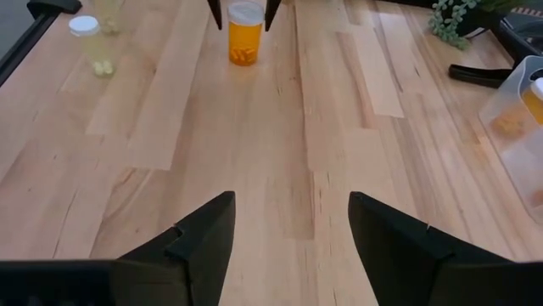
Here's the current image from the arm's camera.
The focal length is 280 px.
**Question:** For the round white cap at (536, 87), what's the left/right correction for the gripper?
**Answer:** Lining my fingers up with the round white cap at (536, 87) takes a sideways move of 11.5 inches right.

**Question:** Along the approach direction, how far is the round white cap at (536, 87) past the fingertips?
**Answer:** The gripper's remaining advance to be level with the round white cap at (536, 87) is 8.8 inches.

